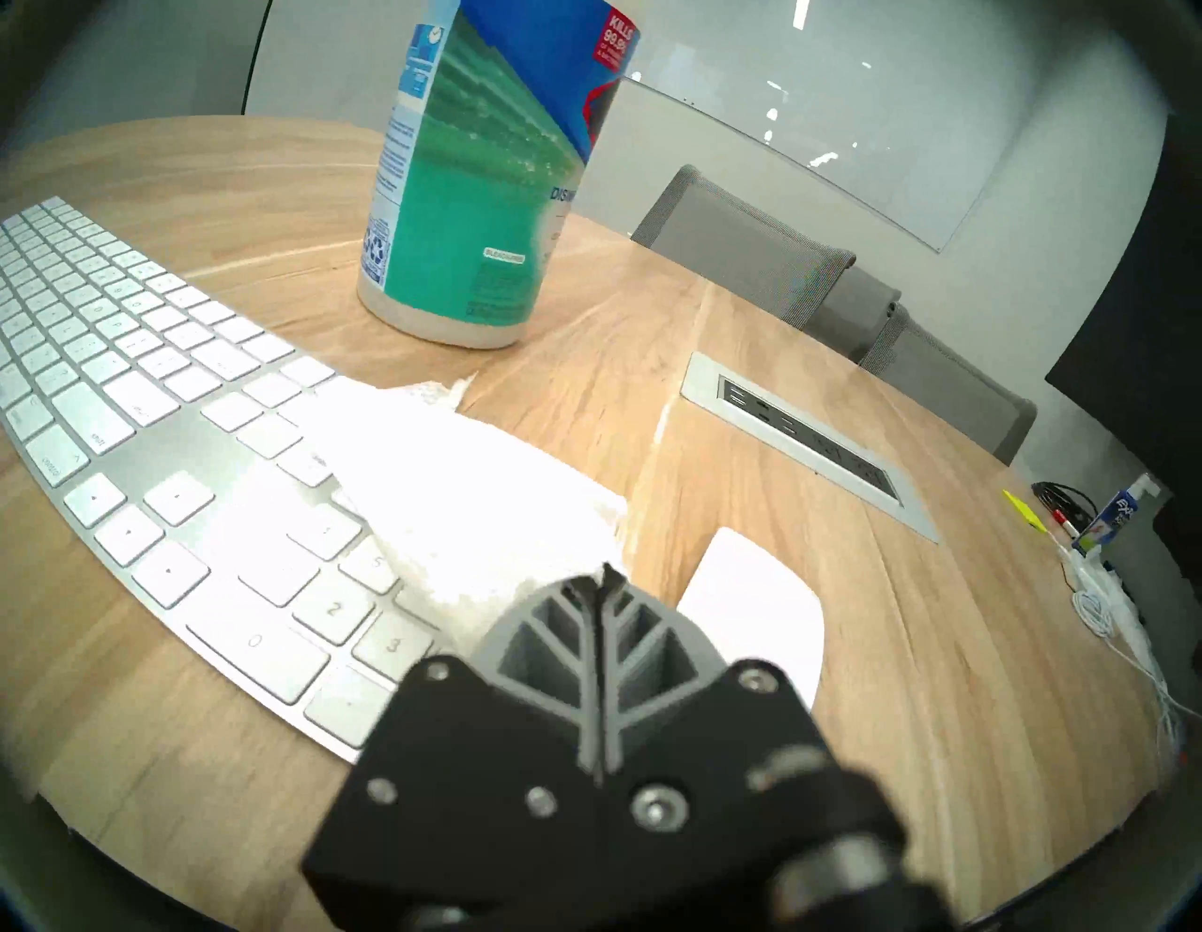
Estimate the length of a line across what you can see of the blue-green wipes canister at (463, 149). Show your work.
Real size: about 9.9 cm
Edge pixels: (389, 120), (574, 194)
Apparent size = sqrt((574 - 389)^2 + (194 - 120)^2) = 199 px
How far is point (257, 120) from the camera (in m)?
0.555
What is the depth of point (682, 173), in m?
0.999
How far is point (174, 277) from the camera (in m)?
0.184
